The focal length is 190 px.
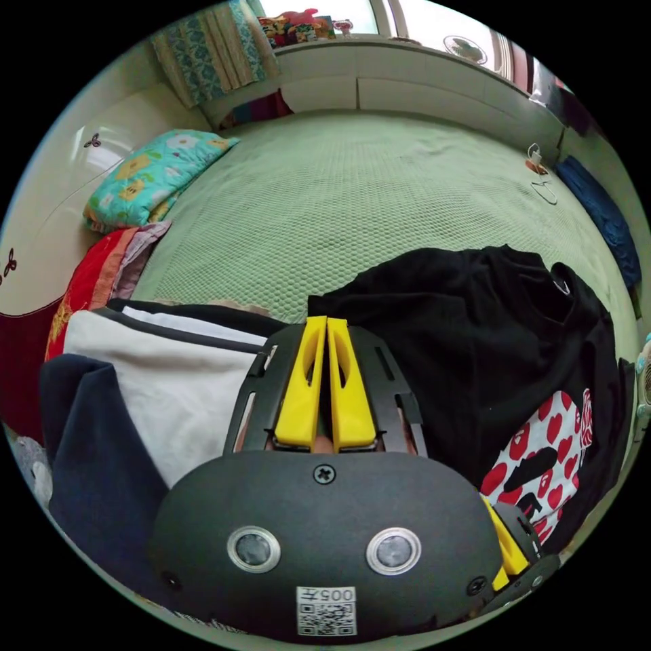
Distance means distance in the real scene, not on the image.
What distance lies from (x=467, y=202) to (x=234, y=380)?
449 millimetres

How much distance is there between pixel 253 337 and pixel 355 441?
13.1cm

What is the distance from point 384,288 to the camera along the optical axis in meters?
0.176

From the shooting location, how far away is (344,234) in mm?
235

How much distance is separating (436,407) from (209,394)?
0.189m

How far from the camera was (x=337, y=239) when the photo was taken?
233mm

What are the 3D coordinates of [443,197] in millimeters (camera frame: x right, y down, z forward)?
(205, -238, 254)

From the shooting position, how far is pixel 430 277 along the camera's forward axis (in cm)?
17.3

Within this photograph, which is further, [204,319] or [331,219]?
[331,219]

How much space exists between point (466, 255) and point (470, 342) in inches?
4.35

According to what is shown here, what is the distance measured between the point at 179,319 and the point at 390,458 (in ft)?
0.644

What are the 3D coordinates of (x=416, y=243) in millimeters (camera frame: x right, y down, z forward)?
(114, -115, 219)

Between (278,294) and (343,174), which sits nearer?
(278,294)

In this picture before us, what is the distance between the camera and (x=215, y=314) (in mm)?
172

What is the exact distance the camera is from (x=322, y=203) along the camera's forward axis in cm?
26.9

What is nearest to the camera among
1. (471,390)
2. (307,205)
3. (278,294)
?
(471,390)

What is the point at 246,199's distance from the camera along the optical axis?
1.046 feet

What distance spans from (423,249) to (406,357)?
119 mm

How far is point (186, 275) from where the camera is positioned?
0.868ft

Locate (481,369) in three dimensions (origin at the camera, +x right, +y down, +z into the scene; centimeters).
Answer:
(15.2, 3.9, 15.1)

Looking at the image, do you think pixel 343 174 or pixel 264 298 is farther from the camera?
pixel 343 174

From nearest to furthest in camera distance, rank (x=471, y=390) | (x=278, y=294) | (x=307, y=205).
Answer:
1. (x=471, y=390)
2. (x=278, y=294)
3. (x=307, y=205)

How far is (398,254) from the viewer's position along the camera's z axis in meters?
0.214
